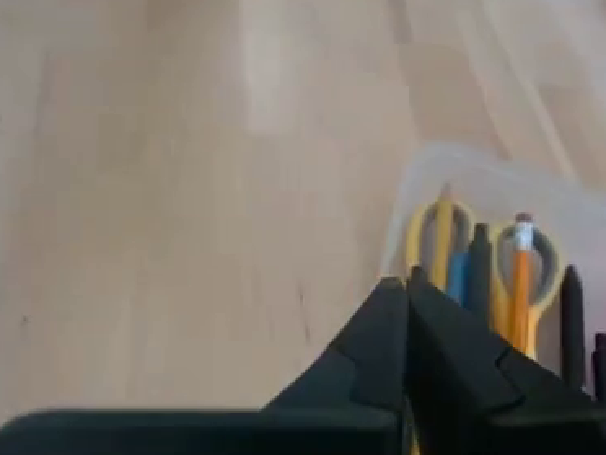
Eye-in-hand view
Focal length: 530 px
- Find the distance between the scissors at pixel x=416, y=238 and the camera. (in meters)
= 0.229
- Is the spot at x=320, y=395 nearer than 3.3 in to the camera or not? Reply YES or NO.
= YES
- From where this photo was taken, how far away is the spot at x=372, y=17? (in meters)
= 0.331
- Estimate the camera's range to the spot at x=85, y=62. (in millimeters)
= 267
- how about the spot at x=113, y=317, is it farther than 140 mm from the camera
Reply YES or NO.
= YES
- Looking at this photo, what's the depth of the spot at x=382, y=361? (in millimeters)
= 70
